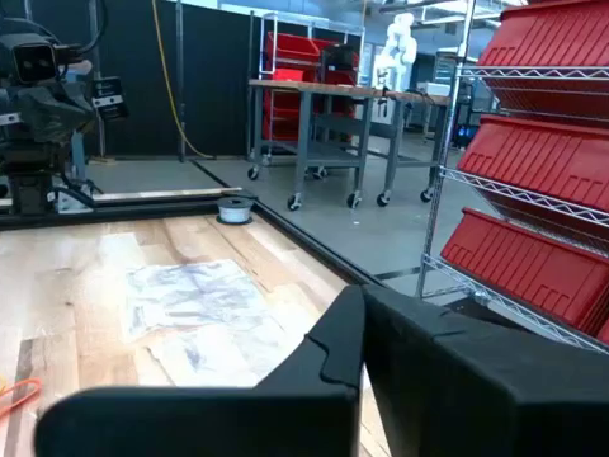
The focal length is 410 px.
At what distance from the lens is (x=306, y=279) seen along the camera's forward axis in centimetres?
54.3

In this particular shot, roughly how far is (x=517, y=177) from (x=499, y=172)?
0.233 ft

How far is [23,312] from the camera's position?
1.393 feet

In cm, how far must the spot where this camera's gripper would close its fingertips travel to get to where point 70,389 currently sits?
31.6

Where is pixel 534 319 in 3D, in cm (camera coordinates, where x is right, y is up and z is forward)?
(68.9, -27.1, 119.1)

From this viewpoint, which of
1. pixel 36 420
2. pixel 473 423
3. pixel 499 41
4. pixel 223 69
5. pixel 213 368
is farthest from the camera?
pixel 223 69

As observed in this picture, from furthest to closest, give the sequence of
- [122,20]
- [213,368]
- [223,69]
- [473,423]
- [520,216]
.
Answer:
1. [223,69]
2. [122,20]
3. [520,216]
4. [213,368]
5. [473,423]

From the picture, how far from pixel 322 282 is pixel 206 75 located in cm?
338.2

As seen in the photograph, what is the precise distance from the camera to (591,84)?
3.205 ft

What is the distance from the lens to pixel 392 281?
228.0 centimetres

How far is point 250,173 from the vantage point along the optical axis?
3.54m

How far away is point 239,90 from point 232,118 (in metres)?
0.25

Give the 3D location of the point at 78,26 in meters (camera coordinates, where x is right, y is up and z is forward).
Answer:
(-1.594, 1.427, 2.937)

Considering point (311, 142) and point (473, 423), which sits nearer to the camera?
point (473, 423)

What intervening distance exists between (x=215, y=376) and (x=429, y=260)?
134.1 centimetres

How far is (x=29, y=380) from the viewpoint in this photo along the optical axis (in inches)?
13.11

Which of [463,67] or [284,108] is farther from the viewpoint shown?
[284,108]

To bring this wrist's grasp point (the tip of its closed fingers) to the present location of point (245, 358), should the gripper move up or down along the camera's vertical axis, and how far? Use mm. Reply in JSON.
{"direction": "down", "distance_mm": 101}

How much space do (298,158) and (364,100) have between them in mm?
647

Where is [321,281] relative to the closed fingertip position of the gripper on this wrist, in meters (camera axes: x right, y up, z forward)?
(0.008, -0.050, 0.433)

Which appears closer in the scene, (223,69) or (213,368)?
(213,368)

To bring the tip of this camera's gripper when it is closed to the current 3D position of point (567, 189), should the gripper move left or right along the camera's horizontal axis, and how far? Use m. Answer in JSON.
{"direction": "right", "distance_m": 0.705}

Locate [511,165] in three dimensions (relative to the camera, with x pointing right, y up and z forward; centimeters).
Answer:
(65.0, 19.7, 125.4)

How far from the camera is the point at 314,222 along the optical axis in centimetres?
309.8

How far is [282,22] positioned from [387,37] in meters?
1.16

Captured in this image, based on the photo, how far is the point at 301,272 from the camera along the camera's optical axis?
22.14 inches

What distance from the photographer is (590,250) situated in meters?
1.16
